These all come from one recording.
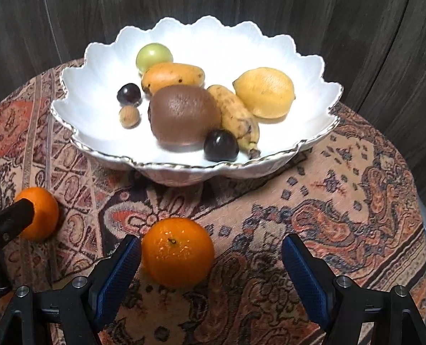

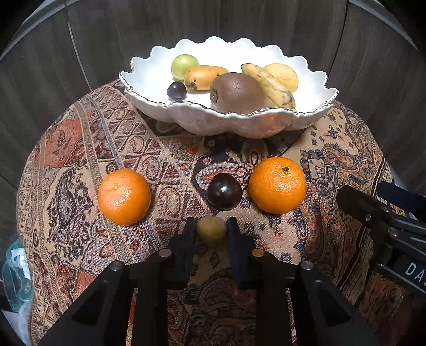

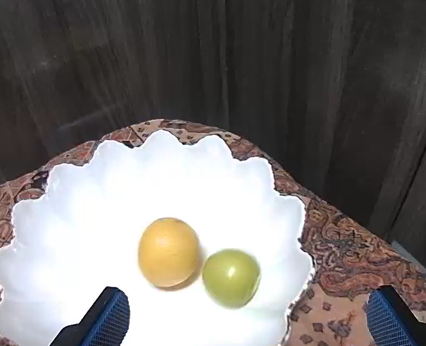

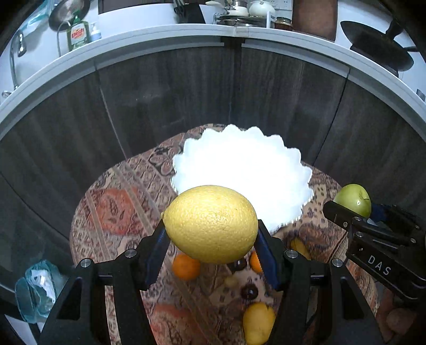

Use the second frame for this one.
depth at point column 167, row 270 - 7.0cm
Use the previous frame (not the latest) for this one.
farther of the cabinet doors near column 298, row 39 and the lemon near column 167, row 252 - the cabinet doors
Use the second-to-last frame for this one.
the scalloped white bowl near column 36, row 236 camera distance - 30.5cm
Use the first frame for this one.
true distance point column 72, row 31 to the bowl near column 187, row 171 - 43.9cm
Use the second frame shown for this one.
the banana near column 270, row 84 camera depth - 16.2cm
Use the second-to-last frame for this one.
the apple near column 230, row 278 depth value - 24.8cm
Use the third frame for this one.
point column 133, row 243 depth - 33.1cm
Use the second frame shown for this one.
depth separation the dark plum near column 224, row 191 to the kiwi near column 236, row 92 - 2.6cm
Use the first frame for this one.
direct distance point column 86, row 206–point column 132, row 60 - 19.9cm
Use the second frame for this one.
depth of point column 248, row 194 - 14.0cm
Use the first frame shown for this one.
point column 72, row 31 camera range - 31.0cm
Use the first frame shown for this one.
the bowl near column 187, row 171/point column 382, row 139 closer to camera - the bowl near column 187, row 171
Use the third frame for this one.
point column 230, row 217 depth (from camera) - 32.5cm
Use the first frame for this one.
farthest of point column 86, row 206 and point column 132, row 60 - point column 132, row 60
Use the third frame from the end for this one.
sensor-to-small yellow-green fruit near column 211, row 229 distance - 10.8cm
